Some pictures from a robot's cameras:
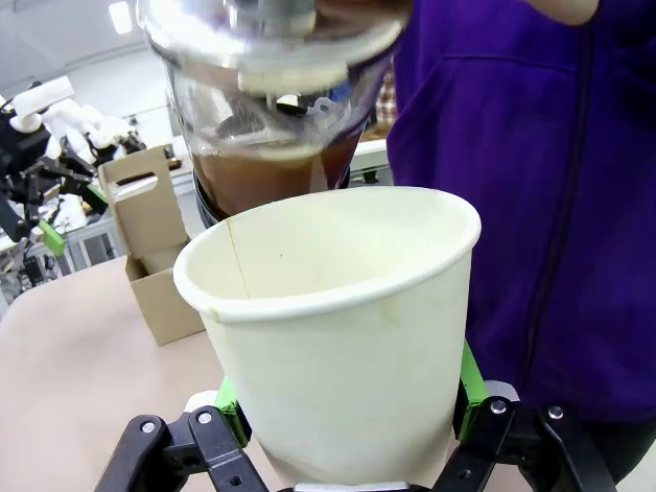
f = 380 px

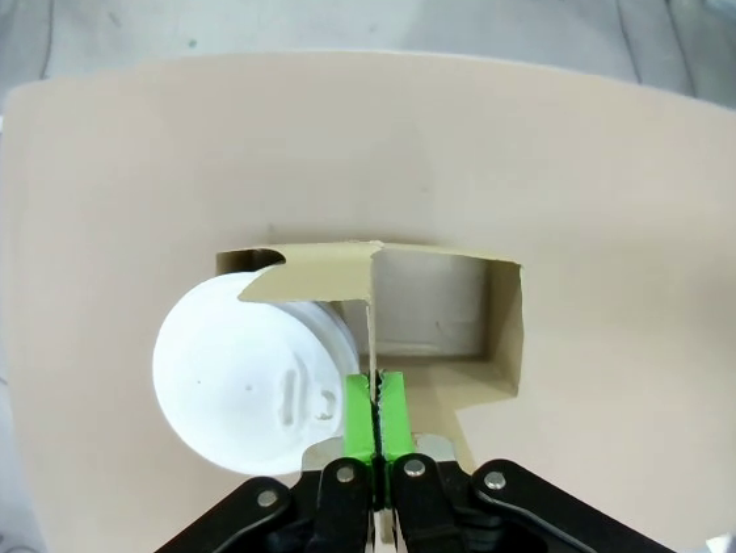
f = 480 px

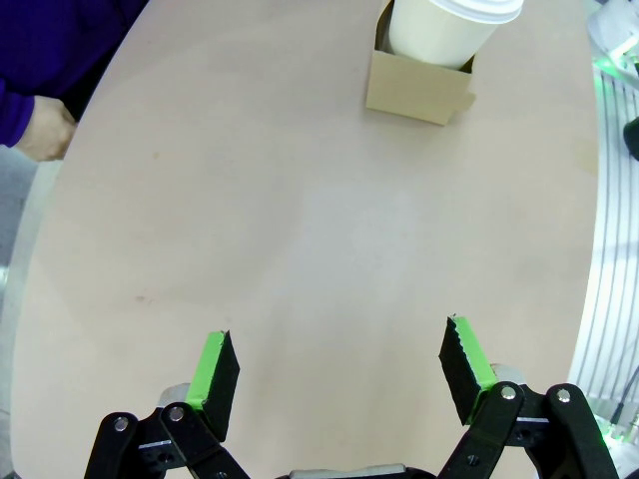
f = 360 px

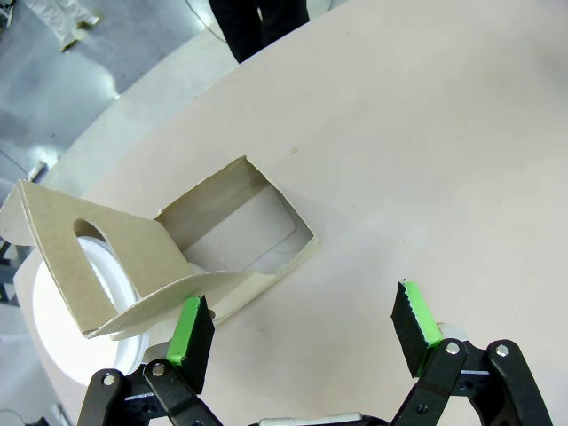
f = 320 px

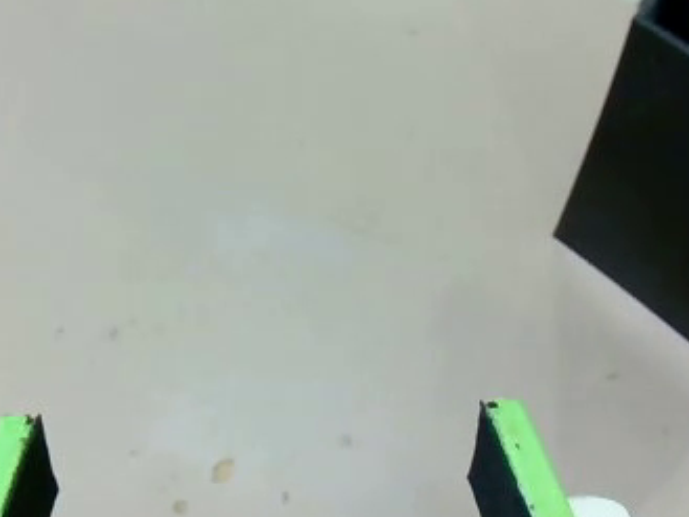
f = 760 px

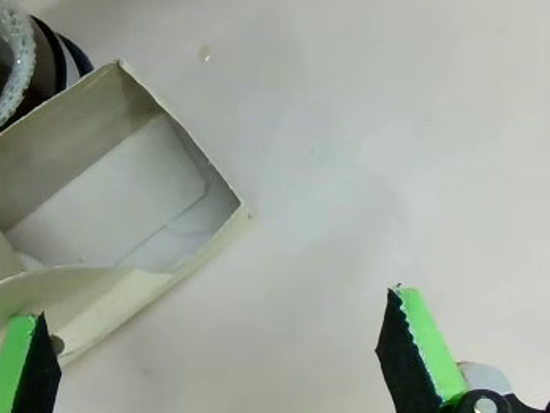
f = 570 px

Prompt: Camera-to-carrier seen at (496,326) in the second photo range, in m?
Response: 0.437 m

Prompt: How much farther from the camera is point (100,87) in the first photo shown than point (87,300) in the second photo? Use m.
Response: 4.384 m

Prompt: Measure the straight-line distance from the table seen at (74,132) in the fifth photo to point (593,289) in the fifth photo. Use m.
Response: 0.262 m

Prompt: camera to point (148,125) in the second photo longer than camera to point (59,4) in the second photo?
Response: no

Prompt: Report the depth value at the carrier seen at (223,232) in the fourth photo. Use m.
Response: 0.330 m

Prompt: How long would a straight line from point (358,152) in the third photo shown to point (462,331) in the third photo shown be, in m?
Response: 0.244 m

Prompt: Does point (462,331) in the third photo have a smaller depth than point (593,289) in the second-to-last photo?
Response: yes

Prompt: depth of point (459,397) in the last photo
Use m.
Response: 0.103 m

